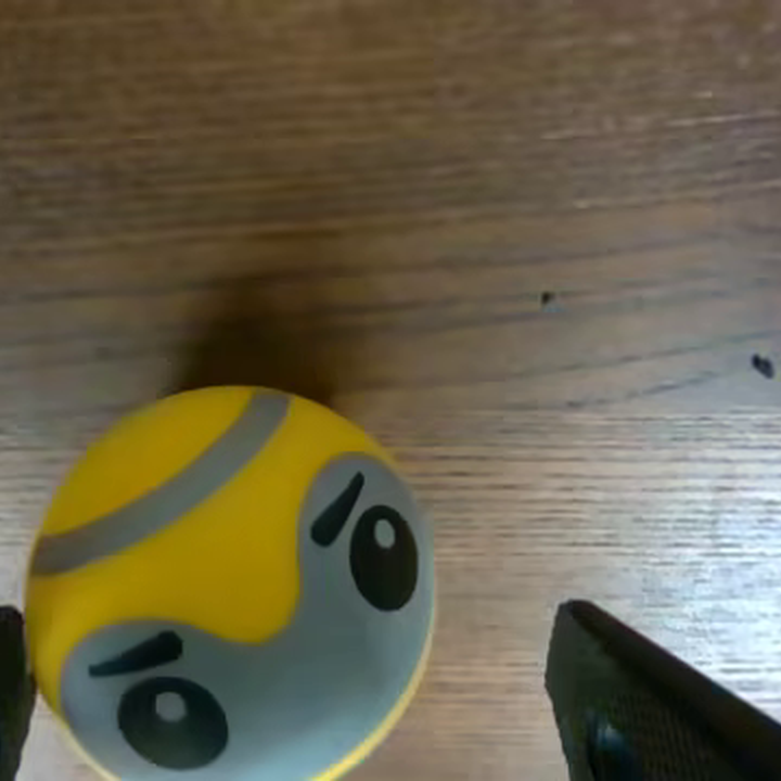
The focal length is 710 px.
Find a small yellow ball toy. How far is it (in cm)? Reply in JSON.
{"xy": [231, 589], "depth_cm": 8.6}
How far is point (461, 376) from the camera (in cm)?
12.5
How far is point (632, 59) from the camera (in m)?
0.11
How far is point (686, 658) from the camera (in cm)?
14.1
